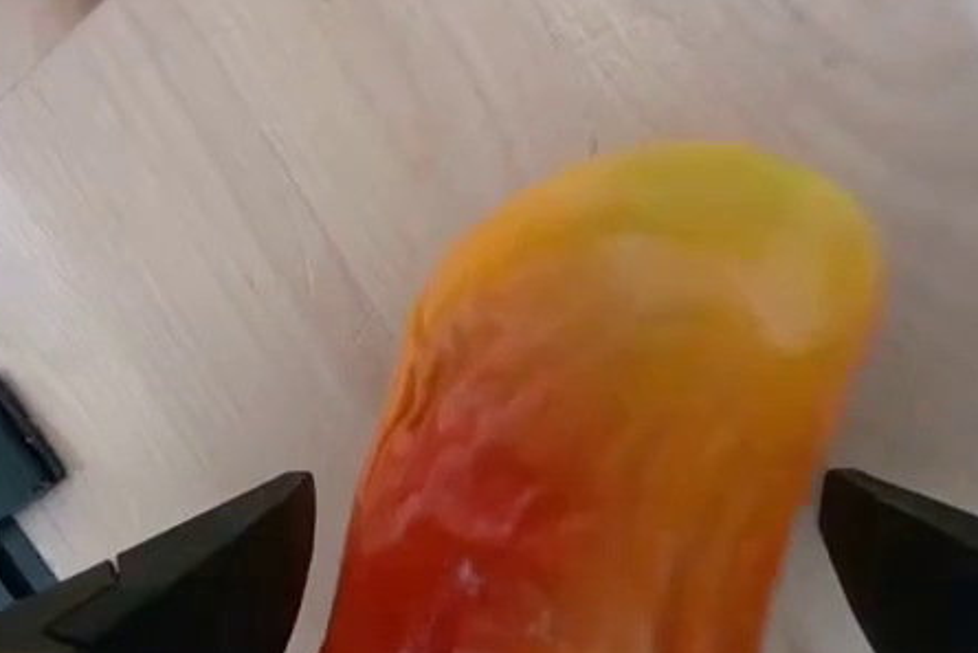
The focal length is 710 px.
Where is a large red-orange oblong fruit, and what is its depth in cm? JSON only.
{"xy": [649, 308], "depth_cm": 7.0}
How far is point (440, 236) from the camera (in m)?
0.115
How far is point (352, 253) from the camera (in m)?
0.119
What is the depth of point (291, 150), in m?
0.117
